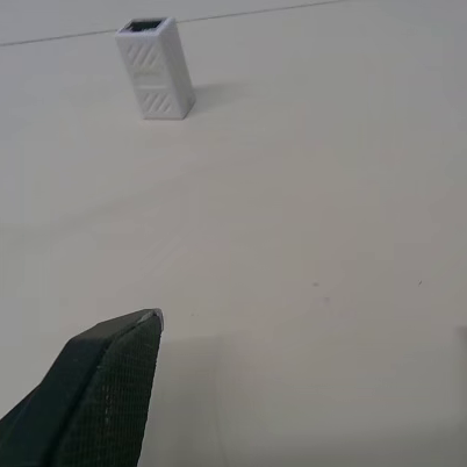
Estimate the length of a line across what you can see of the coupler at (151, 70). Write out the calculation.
Real size: about 2.3 cm
Opposite edges: (129, 77), (185, 61)
Apparent size = sqrt((185 - 129)^2 + (77 - 61)^2) = 58 px
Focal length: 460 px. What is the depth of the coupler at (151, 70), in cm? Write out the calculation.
Depth = focal length * real size / apparent size = 460 * 2.3 / 58 = 18.2 cm
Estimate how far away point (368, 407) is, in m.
0.10
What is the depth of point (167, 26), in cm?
16.9
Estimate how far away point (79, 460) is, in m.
0.06
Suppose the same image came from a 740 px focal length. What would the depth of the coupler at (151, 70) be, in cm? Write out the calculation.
Depth = focal length * real size / apparent size = 740 * 2.3 / 58 = 29.3 cm
